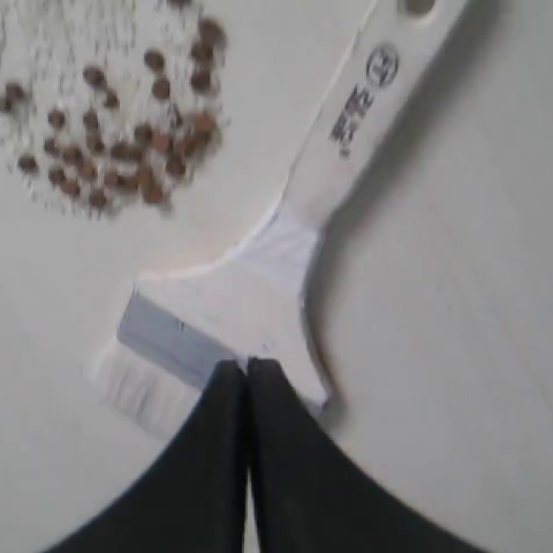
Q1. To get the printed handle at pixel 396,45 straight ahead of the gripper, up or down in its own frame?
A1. up

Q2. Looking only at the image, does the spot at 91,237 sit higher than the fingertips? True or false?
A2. true

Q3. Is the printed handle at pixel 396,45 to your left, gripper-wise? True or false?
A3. false

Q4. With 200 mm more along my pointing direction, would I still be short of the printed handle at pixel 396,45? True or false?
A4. false

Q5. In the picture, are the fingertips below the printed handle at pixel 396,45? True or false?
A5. true

